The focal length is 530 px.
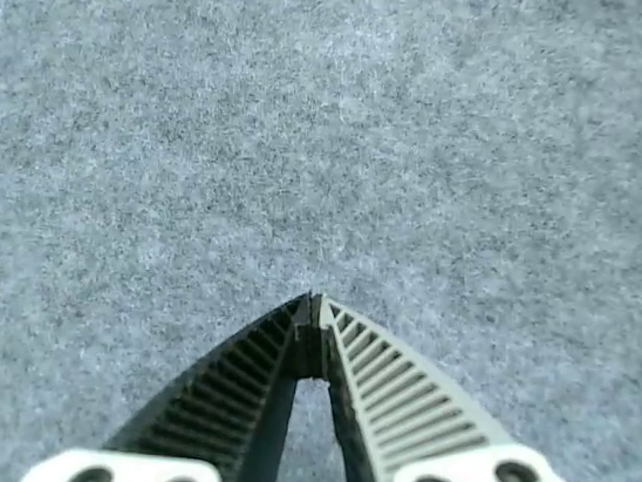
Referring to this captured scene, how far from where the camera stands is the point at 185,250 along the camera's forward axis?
0.494 ft

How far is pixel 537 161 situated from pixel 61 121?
0.14 m

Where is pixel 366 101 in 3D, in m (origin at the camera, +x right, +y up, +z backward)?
(0.013, 0.040, -0.150)

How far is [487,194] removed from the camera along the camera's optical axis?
0.14 meters

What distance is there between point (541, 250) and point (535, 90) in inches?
1.71

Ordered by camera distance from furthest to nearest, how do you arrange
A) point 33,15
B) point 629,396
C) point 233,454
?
1. point 33,15
2. point 629,396
3. point 233,454

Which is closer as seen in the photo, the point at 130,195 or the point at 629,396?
the point at 629,396

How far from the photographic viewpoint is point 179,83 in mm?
162

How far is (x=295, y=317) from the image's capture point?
0.373ft

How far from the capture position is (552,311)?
0.13m

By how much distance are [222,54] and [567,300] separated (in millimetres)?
119

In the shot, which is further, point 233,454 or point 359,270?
point 359,270

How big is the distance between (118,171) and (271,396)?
0.313 feet

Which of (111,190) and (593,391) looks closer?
(593,391)

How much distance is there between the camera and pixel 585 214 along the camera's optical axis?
0.438ft

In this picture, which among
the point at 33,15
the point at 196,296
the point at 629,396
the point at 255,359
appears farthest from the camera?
the point at 33,15

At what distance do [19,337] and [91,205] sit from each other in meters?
0.04

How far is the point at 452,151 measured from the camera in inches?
5.61

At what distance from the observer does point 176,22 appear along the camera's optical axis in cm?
16.6

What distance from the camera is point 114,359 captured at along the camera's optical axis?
14.8 centimetres

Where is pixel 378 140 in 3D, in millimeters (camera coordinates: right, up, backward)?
(16, 28, -147)

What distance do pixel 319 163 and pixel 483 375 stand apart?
70 mm

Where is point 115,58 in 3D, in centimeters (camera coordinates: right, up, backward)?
(-6.5, 5.8, -16.8)
